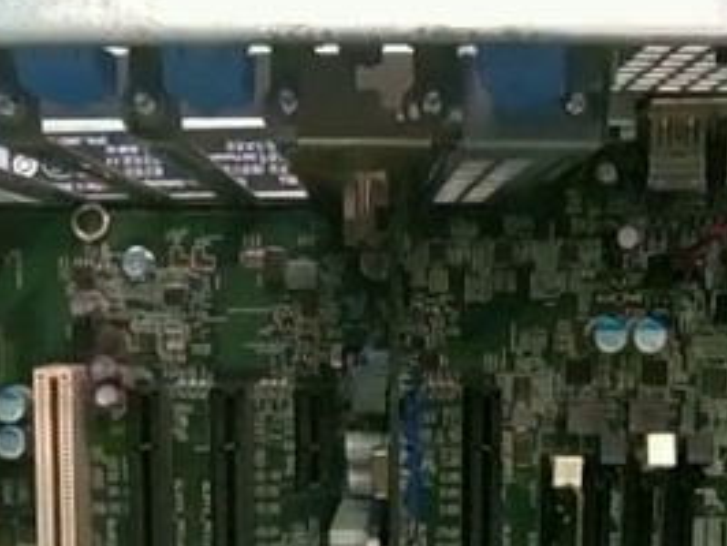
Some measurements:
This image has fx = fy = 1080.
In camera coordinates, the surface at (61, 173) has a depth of 20.9 cm.
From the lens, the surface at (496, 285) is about 26.4 cm away.
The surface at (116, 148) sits 17.8 cm from the camera.
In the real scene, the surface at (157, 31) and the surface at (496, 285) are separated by 16.0 cm, point to point.
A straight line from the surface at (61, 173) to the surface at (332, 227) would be 7.6 cm long.
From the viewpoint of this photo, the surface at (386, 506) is 20.4 cm away.
